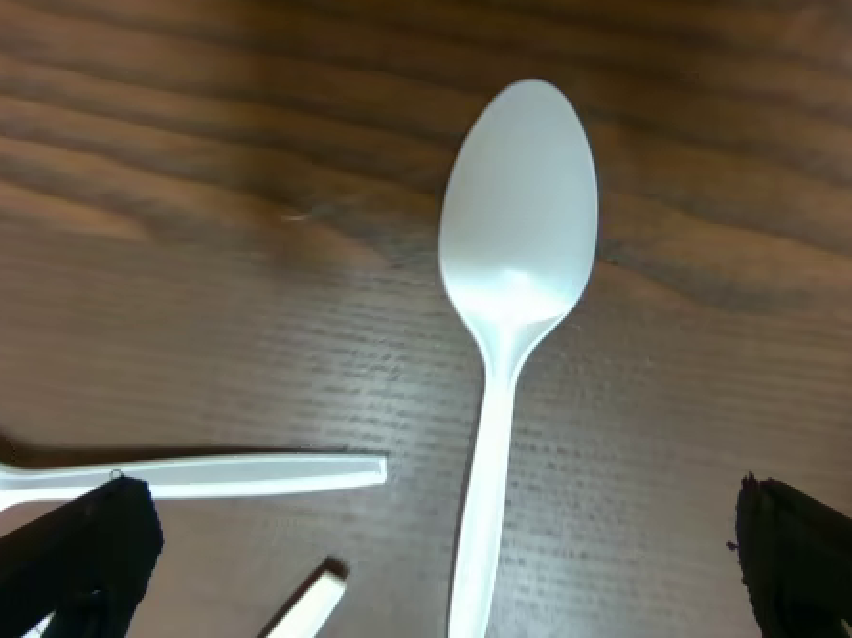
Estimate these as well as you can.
Question: How far should the hand move laterally to line up with the spoon seen at 517,228?
Answer: right: 0.019 metres

Question: vertical offset, wrist-cam image, gripper line to the spoon seen at 517,228
Options: down: 0.020 metres | up: 0.020 metres
Answer: up: 0.020 metres

Question: Determine if the end effector, advanced 0.03 metres along its pointing direction, would still be short of the spoon seen at 517,228.
Options: Yes | No
Answer: Yes

